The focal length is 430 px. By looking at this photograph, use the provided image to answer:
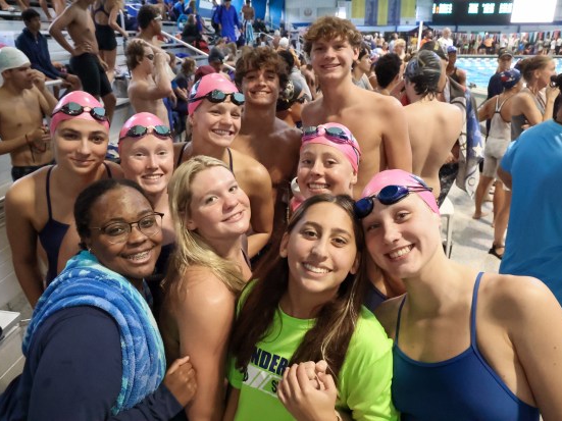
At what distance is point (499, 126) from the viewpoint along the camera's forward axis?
5312 mm

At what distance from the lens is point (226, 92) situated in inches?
94.7

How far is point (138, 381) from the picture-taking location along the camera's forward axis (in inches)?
51.1

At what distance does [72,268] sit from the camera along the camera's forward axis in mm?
1338

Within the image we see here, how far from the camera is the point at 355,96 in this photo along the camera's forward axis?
2806mm

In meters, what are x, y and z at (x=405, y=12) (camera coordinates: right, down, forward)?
(8.75, -13.92, 30.07)

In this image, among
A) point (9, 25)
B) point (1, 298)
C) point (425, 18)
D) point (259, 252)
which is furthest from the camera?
point (425, 18)

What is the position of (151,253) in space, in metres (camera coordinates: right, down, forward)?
(-0.47, 0.16, 1.54)

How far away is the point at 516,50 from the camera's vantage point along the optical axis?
28.4 metres

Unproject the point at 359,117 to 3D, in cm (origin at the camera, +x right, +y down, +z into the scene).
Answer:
(51, -60, 277)

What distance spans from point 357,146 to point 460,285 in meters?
1.14

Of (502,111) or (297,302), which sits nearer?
(297,302)

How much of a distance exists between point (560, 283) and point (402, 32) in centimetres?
3138

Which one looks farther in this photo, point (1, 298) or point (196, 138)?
point (1, 298)

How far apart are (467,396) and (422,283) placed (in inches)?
13.5

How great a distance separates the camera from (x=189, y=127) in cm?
416

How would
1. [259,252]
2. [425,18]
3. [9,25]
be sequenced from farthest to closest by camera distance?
[425,18], [9,25], [259,252]

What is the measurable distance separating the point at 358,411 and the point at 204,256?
2.52 ft

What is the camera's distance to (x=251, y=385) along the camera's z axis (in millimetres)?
1482

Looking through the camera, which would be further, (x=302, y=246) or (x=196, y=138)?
(x=196, y=138)

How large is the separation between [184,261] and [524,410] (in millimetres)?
1219

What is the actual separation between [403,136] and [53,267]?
2167 millimetres

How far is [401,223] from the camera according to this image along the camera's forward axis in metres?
1.34
